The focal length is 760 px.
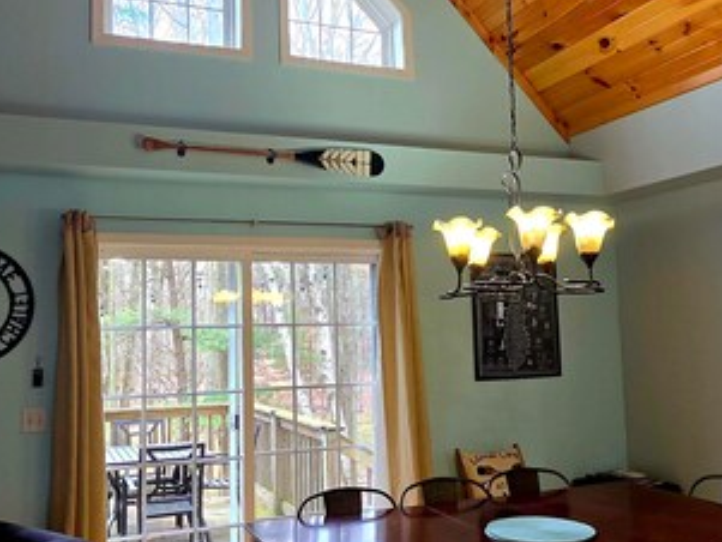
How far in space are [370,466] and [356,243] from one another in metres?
1.42

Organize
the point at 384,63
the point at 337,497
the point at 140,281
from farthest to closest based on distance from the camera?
1. the point at 384,63
2. the point at 140,281
3. the point at 337,497

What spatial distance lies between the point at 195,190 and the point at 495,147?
2.07m

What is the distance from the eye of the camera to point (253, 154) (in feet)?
14.0

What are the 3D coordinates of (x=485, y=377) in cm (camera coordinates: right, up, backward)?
(83, -72, -506)

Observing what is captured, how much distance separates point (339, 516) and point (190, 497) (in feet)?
4.53

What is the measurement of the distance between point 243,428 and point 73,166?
175cm

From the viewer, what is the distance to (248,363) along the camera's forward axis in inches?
176

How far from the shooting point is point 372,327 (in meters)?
4.86

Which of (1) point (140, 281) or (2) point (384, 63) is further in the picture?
(2) point (384, 63)

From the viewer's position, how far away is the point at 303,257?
15.3 feet

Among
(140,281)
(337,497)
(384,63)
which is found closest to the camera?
(337,497)

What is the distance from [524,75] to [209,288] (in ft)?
8.67

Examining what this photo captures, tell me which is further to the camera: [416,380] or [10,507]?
[416,380]

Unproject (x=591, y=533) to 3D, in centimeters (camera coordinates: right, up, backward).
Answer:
(85, -98, -282)

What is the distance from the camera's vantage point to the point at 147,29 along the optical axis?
438 cm

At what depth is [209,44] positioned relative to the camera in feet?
14.8

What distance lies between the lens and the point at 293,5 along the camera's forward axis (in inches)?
190

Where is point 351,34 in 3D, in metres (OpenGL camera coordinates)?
(-0.07, 1.56, -5.02)

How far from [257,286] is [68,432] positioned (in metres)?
1.36

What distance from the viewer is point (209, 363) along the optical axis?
4.41 metres

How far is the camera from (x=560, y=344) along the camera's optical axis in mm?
5339
